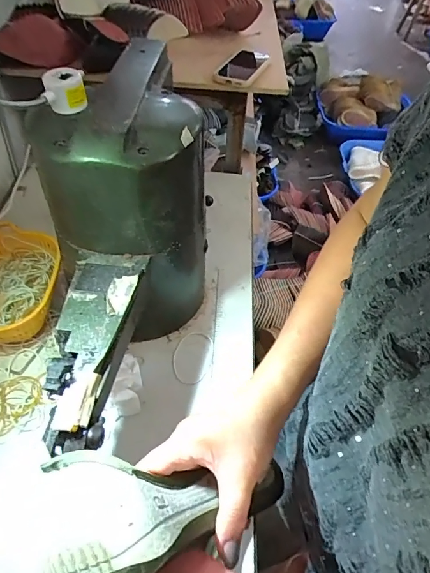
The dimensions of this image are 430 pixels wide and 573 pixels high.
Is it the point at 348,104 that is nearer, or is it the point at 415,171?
the point at 415,171

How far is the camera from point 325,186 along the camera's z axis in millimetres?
1956

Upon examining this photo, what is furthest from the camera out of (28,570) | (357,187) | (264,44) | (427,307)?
(357,187)

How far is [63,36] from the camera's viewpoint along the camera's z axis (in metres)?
0.787

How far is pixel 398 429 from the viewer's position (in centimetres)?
19.8

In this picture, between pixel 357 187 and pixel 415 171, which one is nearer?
pixel 415 171

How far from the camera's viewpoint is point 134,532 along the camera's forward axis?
22.4 centimetres

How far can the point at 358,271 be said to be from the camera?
223mm

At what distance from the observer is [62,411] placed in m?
0.354

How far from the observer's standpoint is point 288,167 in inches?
84.64

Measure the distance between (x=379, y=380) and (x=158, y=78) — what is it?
49.8 centimetres

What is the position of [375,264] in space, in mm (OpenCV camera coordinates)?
(87, -12, 209)

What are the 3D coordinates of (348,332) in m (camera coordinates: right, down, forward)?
(0.080, 0.028, 0.231)

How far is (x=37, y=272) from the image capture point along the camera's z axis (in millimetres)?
619

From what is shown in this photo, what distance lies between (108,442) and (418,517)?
0.424 metres

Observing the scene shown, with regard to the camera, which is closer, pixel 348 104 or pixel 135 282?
pixel 135 282

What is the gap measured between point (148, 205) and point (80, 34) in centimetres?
58.8

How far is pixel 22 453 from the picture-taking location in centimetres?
49.6

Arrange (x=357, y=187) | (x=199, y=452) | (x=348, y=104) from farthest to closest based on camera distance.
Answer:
(x=348, y=104) > (x=357, y=187) > (x=199, y=452)

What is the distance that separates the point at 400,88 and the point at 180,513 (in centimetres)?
276.3

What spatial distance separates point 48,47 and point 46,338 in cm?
62.5

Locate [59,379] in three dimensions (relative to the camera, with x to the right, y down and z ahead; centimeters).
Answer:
(-14.6, 8.7, 36.2)

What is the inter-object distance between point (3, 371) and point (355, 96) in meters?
2.376
